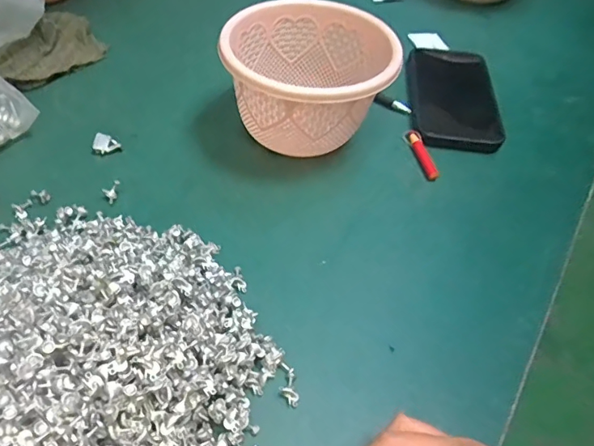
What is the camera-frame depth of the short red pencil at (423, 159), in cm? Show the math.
Edge pixels: (409, 131), (435, 180)
True size parallel to the image plane: about 5.1 cm
Apparent size = sqrt((435 - 409)^2 + (180 - 131)^2) = 55 px
Focal length: about 480 px
Depth = focal length * true size / apparent size = 480 * 5.1 / 55 = 44.5 cm
